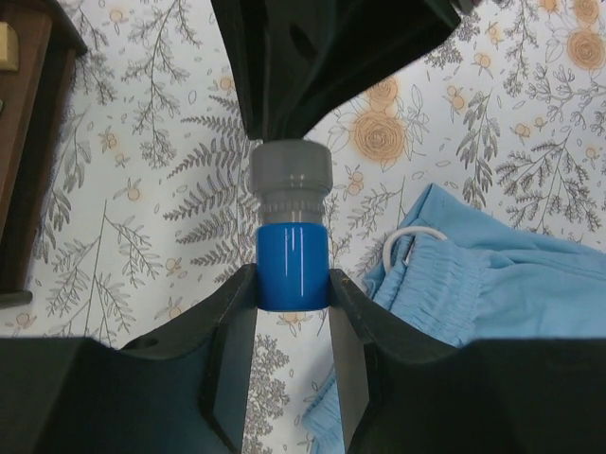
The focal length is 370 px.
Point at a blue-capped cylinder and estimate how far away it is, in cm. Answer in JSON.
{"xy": [291, 170], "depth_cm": 13.2}
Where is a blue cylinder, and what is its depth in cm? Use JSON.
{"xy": [291, 248], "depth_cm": 13.1}
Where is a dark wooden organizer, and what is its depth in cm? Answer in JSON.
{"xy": [32, 92], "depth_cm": 21.8}
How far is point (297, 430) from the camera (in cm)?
25.9
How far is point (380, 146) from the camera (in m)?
0.292
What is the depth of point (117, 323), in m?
0.249
